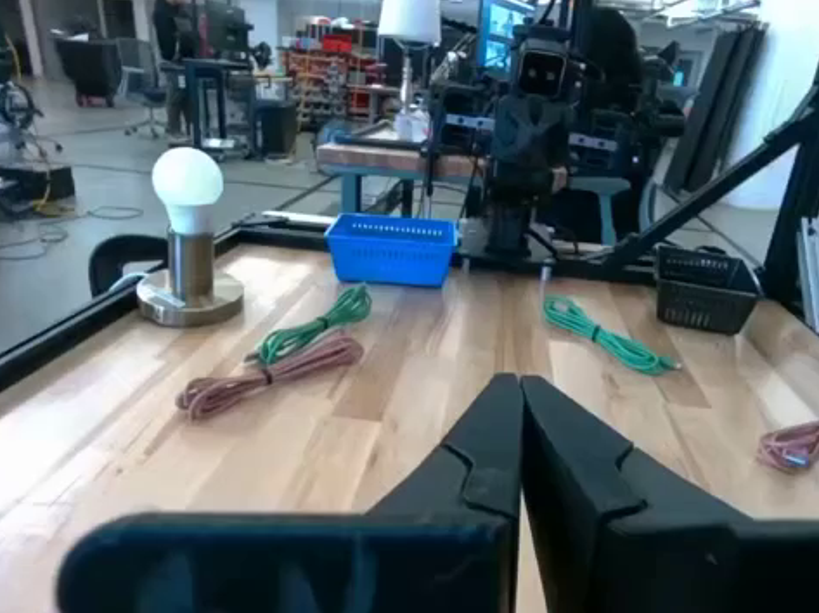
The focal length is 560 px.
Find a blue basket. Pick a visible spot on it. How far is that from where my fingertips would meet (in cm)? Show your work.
Where the fingertips would meet: pixel (518, 411), depth ≈ 11.0 cm
Blue basket: pixel (395, 250), depth ≈ 65.7 cm
Forward = object depth - fingertip depth = 65.7 - 11.0 = 54.7 cm
Right of the fingertips ≈ -9.2 cm
Down from the fingertips ≈ -9.3 cm
Total distance = sqrt(forward^2 + right^2 + down^2) = sqrt(54.7^2 + (-9.2)^2 + (-9.3)^2) = 56.2 cm
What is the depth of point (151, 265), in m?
0.62
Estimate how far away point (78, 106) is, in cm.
489.8
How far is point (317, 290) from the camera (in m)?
0.65
